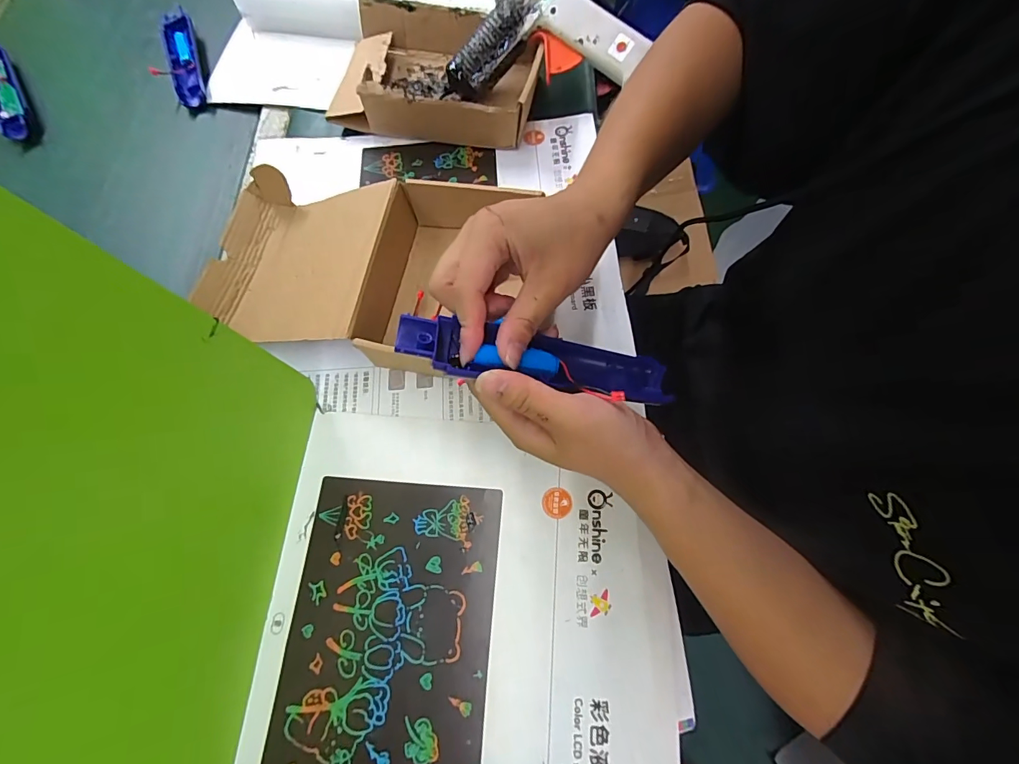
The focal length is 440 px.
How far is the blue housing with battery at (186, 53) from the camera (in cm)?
54.4
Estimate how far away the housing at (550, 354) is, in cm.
26.8
